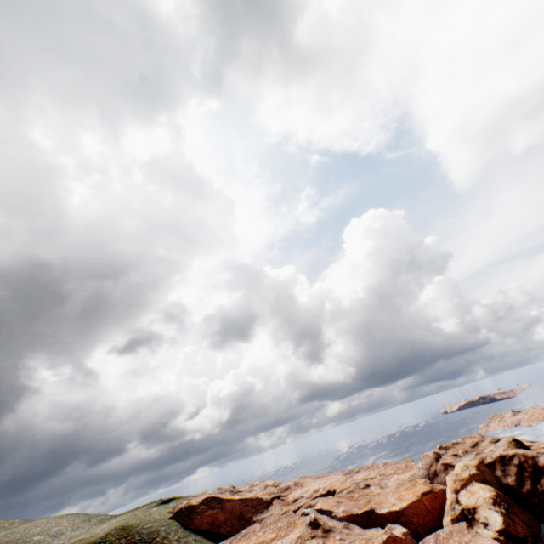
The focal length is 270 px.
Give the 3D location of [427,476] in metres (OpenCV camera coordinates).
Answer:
(39.46, 52.00, 69.19)

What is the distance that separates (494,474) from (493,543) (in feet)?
103

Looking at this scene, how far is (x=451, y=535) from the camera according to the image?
40125 mm

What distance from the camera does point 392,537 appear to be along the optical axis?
40.9 metres

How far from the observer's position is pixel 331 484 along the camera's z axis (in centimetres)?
7669

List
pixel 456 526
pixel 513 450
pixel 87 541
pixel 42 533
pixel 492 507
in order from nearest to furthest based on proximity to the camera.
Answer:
pixel 456 526 < pixel 492 507 < pixel 513 450 < pixel 87 541 < pixel 42 533

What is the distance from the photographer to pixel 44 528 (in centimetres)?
7488

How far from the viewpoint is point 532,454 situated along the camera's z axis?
176 feet

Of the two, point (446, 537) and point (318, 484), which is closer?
point (446, 537)

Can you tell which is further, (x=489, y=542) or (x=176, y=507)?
(x=176, y=507)

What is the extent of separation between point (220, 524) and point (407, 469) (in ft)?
177

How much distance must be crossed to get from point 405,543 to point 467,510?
14875 millimetres

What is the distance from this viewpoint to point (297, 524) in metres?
53.7

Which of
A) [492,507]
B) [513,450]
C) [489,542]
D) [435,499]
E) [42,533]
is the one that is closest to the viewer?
[489,542]

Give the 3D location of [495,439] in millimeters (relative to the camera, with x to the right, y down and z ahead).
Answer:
(61449, 46058, 74625)

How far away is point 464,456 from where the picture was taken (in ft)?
224

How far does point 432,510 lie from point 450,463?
17.4m

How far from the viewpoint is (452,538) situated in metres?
39.6

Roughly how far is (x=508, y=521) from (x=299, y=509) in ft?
127

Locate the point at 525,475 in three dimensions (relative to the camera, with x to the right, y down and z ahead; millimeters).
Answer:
(49643, 39831, 53219)

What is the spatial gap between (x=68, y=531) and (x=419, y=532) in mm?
88949

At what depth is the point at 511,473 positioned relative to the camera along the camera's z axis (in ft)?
181

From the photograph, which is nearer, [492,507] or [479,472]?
[492,507]
